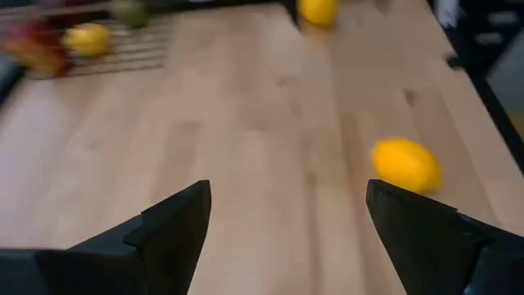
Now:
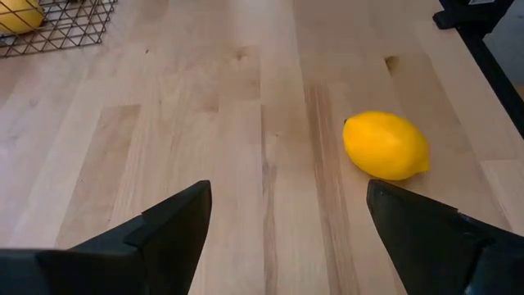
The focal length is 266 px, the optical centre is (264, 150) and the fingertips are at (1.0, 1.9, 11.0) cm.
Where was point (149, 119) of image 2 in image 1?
[209, 134]
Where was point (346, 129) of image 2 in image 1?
[376, 151]
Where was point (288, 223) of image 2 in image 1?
[328, 225]
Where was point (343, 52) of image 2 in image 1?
[369, 84]
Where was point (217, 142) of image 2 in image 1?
[266, 156]
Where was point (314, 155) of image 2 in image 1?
[347, 170]
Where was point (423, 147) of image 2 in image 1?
[436, 168]
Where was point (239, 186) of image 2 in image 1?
[286, 193]
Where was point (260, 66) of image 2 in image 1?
[300, 94]
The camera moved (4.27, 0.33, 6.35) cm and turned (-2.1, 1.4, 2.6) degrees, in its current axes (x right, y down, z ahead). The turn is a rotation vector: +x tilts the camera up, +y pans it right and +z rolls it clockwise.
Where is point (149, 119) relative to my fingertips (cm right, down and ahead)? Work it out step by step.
In image 1: (209, 134)
Lens distortion: small
Corrected for the turn = (209, 134) rotated by (2.1, -1.4, -2.6) degrees = (201, 127)
Disparity in x = 201 - 149 = 52 px
Pixels from centre = 201 - 264 = -63 px
Depth = (focal length * move right - pixels from centre * move ahead) / disparity = (266 * 4.27 - (-63) * 6.35) / 52 = (1135.82 - (-400.05)) / 52 = 1535.87 / 52 = 29.5 cm
Right of the camera = (x - centre x) * depth / focal length = (149 - 264) * 29.5 / 266 = -12.8 cm
Down from the camera = (y - centre y) * depth / focal length = (119 - 150) * 29.5 / 266 = -3.4 cm
Offset = (right, down, depth) - fingertips = (-12.8, -3.4, 29.5) - (1.0, 1.9, 11.0) = (-13.8, -5.3, 18.5) cm
Would closing now pinch that exact spot? no
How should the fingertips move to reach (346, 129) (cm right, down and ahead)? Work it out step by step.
In image 1: (376, 151)
Lens distortion: small
Corrected for the turn = (376, 151) rotated by (2.1, -1.4, -2.6) degrees = (368, 136)
Disparity in x = 368 - 346 = 22 px
Pixels from centre = 368 - 264 = 104 px
Depth = (focal length * move right - pixels from centre * move ahead) / disparity = (266 * 4.27 - 104 * 6.35) / 22 = (1135.82 - 660.4) / 22 = 475.42 / 22 = 21.6 cm
Right of the camera = (x - centre x) * depth / focal length = (346 - 264) * 21.6 / 266 = 6.7 cm
Down from the camera = (y - centre y) * depth / focal length = (129 - 150) * 21.6 / 266 = -1.7 cm
Offset = (right, down, depth) - fingertips = (6.7, -1.7, 21.6) - (1.0, 1.9, 11.0) = (5.7, -3.6, 10.6) cm
Would closing now pinch that exact spot? no
